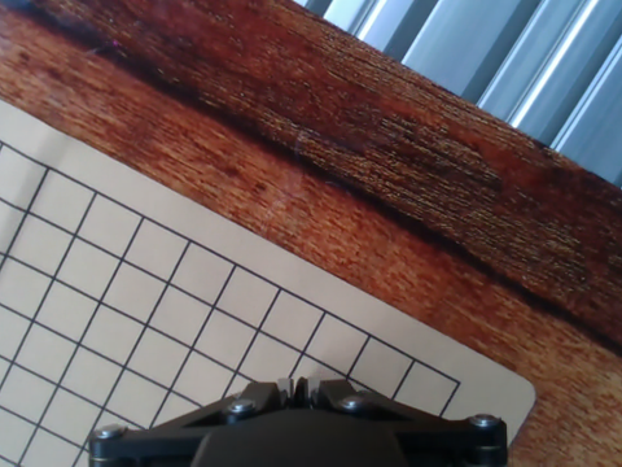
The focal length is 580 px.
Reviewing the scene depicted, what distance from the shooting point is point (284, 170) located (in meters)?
0.267

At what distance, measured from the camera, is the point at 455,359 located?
0.276m

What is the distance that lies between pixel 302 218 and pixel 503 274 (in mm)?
97

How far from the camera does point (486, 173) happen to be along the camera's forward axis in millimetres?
267

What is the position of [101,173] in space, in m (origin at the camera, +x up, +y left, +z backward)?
(0.027, 0.095, -0.266)

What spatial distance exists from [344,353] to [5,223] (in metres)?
0.167

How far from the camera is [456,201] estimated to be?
268mm

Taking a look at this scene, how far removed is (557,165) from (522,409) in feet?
0.377

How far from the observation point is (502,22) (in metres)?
0.261

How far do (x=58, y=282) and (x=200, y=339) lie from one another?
0.230ft

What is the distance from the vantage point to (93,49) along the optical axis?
260 millimetres

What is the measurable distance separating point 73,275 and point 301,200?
0.111 m

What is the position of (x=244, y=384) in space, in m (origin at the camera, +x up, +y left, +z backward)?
(-0.071, 0.032, -0.277)

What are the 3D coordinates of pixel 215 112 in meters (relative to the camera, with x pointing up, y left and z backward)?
(0.055, 0.043, -0.264)

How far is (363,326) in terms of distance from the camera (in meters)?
0.275

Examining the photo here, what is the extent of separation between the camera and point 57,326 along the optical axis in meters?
0.274

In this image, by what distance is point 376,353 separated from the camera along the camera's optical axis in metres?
0.276

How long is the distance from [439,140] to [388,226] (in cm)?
4.5
